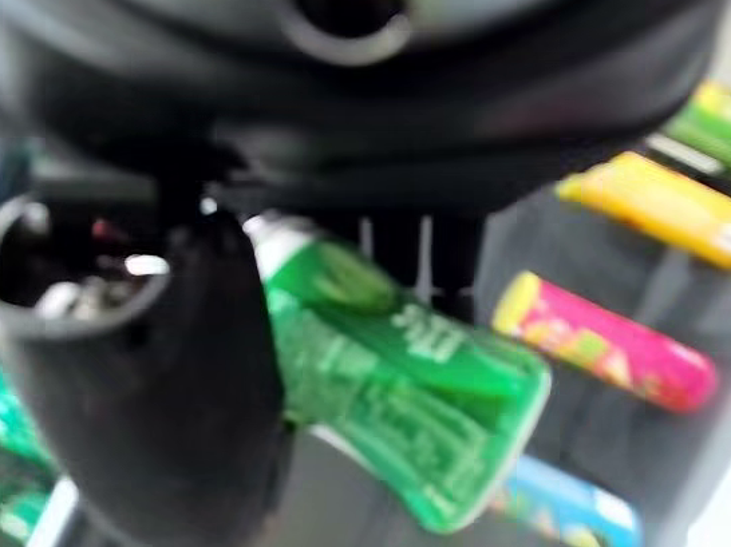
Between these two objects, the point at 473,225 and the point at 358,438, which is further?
the point at 473,225

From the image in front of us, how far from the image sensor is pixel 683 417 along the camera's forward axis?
1.019 ft

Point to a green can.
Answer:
[402,383]

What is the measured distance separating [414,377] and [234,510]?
0.040 meters

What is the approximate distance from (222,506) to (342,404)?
0.028 m

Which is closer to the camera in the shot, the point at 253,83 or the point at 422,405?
the point at 253,83

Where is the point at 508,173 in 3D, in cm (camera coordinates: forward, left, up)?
(6.2, -2.2, 1.5)

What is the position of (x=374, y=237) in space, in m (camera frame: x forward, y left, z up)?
(0.134, -0.003, 0.012)

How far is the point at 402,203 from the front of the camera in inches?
2.97

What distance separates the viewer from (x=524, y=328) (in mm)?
327

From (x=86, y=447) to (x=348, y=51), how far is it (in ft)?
0.202

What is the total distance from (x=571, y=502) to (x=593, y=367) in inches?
4.25

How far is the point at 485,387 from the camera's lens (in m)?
0.076

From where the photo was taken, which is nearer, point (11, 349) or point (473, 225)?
point (11, 349)

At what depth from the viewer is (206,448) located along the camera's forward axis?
0.203 ft

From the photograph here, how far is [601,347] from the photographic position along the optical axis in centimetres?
31.6

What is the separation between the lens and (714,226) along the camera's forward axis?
1.145 ft

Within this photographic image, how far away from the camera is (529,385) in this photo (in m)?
0.077
